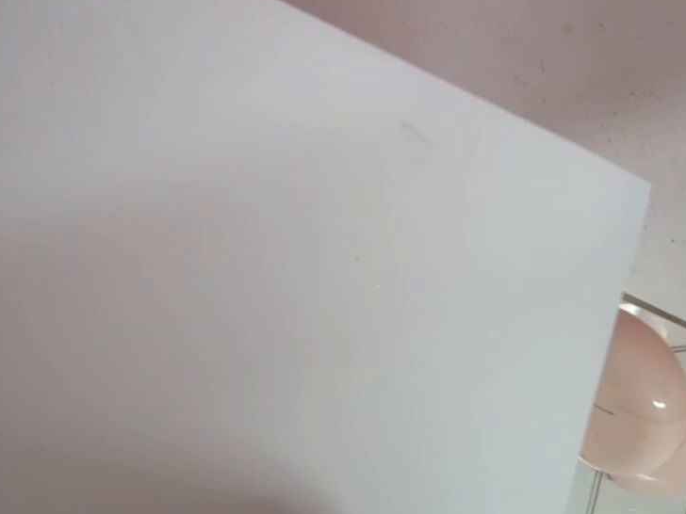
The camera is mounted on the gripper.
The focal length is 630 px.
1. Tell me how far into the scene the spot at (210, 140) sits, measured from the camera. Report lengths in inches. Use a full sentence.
From the lens, the spot at (210, 140) is about 4.3 in away.
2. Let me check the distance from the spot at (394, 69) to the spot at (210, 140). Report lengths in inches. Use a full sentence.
The real-world distance between the spot at (394, 69) and the spot at (210, 140) is approximately 1.5 in.
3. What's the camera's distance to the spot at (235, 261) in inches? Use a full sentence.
The z-distance from the camera to the spot at (235, 261) is 4.1 in.
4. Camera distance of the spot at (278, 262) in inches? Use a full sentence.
The estimated depth of the spot at (278, 262) from the camera is 4.2 in.
